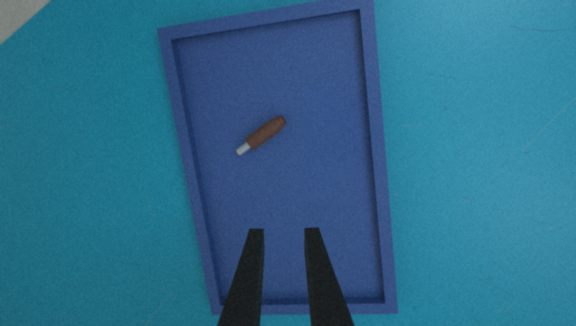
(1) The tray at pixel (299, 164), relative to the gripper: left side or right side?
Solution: right
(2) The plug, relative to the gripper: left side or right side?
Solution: left
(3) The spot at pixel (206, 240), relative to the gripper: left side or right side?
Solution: left
